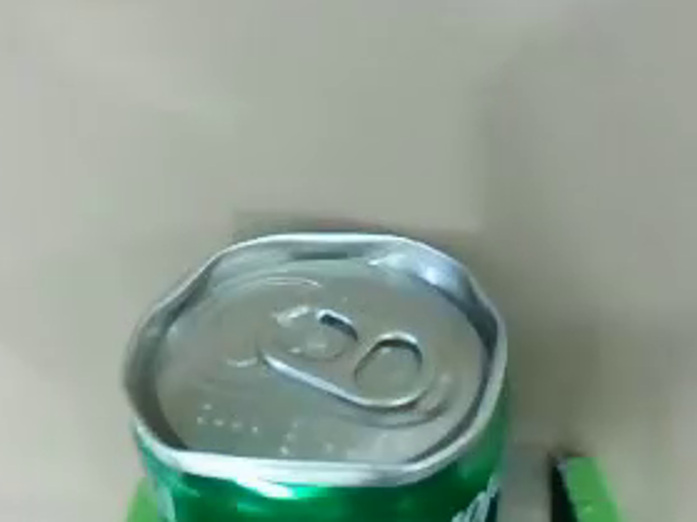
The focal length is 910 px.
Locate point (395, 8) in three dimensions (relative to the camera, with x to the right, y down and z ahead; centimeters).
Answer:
(0.6, -3.4, 11.8)

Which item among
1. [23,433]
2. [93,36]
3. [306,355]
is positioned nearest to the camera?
[306,355]

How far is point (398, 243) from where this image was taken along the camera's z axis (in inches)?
5.16

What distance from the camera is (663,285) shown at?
13.0 cm

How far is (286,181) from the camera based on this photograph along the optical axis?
13.9 centimetres

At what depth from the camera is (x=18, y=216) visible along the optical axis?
160 mm

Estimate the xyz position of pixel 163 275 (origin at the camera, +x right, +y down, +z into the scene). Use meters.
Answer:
(-0.033, 0.003, 0.157)

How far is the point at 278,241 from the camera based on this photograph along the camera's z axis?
0.133 metres

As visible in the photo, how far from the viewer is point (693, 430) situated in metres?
0.144

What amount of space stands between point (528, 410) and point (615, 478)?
2.3 cm

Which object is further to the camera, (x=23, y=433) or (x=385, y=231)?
(x=23, y=433)

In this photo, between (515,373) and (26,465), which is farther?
(26,465)

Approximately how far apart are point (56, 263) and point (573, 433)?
0.099 metres

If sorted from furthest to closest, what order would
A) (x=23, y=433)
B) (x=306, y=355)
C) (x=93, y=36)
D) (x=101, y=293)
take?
(x=23, y=433)
(x=101, y=293)
(x=93, y=36)
(x=306, y=355)

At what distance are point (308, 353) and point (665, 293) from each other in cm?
5.7

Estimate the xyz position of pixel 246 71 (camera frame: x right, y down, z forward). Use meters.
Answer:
(-0.015, -0.028, 0.130)

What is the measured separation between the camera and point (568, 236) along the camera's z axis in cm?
13.0

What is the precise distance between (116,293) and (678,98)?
10.4 centimetres

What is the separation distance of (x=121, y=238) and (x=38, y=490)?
0.092m

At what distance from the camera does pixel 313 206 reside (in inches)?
5.51

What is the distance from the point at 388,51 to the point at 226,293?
40 millimetres

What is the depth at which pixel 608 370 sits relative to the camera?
5.60 inches

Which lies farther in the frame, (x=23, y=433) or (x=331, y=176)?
(x=23, y=433)
